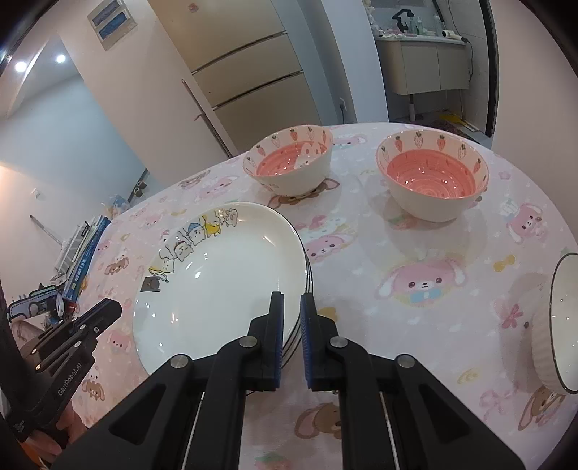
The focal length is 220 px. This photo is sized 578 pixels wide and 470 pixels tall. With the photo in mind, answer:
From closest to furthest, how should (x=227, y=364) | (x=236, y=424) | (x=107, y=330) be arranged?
(x=236, y=424) < (x=227, y=364) < (x=107, y=330)

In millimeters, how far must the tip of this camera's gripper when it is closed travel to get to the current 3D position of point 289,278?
62

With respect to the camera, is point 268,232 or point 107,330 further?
point 107,330

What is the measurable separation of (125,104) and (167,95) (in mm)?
378

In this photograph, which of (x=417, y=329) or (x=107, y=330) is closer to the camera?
(x=417, y=329)

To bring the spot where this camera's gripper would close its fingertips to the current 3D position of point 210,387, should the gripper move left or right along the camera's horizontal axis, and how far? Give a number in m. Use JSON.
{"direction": "left", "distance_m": 0.025}

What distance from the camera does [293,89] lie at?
3.158ft

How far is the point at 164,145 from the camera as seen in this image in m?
1.477

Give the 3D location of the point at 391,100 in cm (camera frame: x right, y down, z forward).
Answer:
(88.2, -119.7, 145.8)

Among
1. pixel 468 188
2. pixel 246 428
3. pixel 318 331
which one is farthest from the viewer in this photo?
pixel 468 188

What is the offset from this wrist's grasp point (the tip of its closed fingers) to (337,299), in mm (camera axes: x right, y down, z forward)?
(43, 15, 61)

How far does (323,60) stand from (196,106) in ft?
3.120

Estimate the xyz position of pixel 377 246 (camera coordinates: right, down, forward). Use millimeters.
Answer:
(89, 4, 208)

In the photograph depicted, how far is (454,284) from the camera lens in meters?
0.154

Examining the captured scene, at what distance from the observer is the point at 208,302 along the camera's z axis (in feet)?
0.719

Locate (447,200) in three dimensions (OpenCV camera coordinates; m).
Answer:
(0.126, -0.033, 0.141)

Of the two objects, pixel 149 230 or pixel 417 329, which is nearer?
pixel 417 329

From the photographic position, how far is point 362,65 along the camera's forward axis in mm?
923

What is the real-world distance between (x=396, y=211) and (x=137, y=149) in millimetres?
1990

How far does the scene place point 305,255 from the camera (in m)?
0.171

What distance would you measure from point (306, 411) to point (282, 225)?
164mm

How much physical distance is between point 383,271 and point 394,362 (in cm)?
13.3

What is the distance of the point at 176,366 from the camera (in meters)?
0.063

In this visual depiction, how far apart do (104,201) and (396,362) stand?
128.15 inches

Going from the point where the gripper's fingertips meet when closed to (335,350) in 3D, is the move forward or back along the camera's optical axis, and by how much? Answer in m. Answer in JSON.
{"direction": "back", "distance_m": 0.055}

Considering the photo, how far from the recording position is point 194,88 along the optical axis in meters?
1.038

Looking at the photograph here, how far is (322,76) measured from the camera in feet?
4.313
